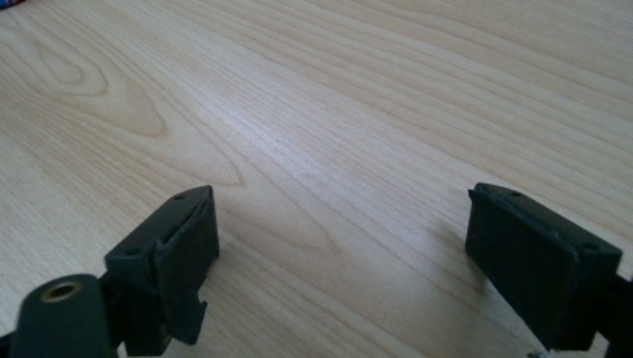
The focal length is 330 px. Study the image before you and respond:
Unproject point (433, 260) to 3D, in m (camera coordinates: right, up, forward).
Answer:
(0.038, -0.026, 0.104)

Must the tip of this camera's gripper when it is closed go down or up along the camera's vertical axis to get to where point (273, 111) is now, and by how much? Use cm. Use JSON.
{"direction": "up", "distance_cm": 3.4}

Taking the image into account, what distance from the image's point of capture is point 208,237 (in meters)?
0.083

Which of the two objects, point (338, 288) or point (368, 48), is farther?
point (368, 48)

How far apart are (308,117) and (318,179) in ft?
0.094

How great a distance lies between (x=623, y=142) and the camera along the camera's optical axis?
12.5 cm

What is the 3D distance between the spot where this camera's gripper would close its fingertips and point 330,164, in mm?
14

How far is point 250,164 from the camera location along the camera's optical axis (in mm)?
120

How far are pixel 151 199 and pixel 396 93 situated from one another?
0.341 feet

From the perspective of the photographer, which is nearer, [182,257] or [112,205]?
[182,257]

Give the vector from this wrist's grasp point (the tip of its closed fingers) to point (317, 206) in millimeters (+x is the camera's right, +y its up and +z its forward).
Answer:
(-8, -3, 0)

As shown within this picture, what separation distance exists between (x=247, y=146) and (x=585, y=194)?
0.408 feet

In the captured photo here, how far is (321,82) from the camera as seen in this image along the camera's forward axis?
0.456ft

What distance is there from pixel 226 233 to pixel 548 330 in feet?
0.292

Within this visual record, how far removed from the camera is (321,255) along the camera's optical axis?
0.105 metres

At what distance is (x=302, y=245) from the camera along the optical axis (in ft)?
0.349

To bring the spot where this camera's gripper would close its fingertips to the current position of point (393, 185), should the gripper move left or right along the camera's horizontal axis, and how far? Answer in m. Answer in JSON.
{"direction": "right", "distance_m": 0.019}

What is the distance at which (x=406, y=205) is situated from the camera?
113 mm

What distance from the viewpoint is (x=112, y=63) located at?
0.145 m

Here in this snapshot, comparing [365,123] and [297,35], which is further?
[297,35]

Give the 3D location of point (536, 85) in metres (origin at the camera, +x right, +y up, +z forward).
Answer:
(0.095, 0.040, 0.139)

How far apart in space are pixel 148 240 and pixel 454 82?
132mm

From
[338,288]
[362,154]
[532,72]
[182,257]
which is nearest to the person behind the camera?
[182,257]

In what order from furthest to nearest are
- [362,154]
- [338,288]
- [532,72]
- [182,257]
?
[532,72] → [362,154] → [338,288] → [182,257]

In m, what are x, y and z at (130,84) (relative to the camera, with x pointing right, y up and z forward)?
(-0.080, 0.041, 0.139)

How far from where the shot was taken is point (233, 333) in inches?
3.71
